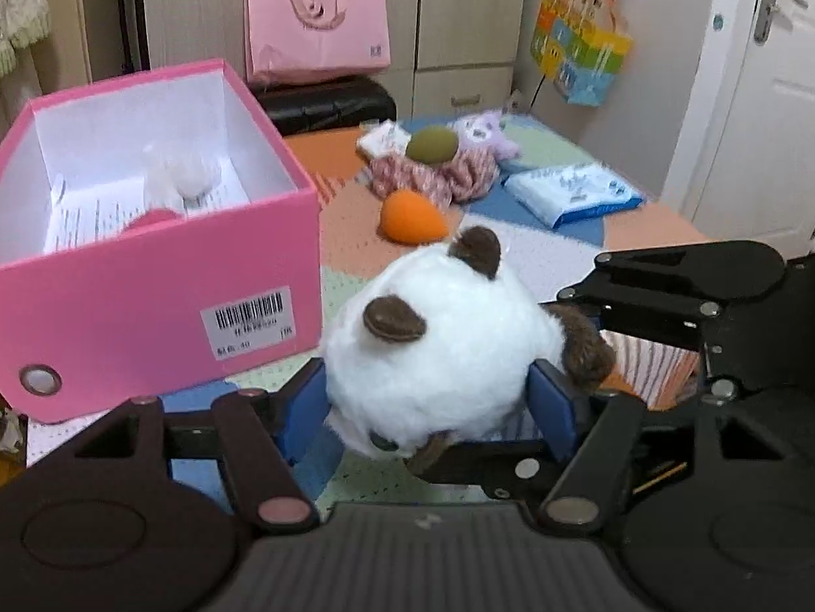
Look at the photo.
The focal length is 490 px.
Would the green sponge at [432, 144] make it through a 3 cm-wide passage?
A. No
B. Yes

A.

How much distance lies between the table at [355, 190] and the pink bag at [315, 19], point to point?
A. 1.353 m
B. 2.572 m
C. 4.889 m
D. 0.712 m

D.

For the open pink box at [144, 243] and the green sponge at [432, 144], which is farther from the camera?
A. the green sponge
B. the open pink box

A.

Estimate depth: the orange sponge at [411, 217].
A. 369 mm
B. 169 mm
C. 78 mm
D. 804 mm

A.

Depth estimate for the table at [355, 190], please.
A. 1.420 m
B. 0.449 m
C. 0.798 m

B.

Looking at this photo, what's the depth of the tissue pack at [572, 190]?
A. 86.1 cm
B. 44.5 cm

B.

